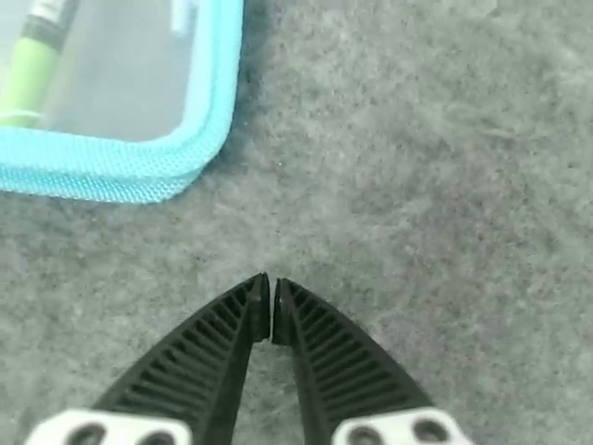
For this image, determine the depth of point [529, 236]. 15.1 cm
18 cm — is point [314, 301] closer than that to the camera? (Y/N) Y
How far apart, point to point, are point [529, 236] and point [393, 413]? 10.2 cm
Let me know the depth of point [291, 53]. 14.4 cm
When you look at this photo, can you tell me which of the two, point [329, 413] or point [552, 90], is positioned farther away from the camera that took it? Point [552, 90]
how far away is point [550, 287] from the camera in this shot 15.1 cm
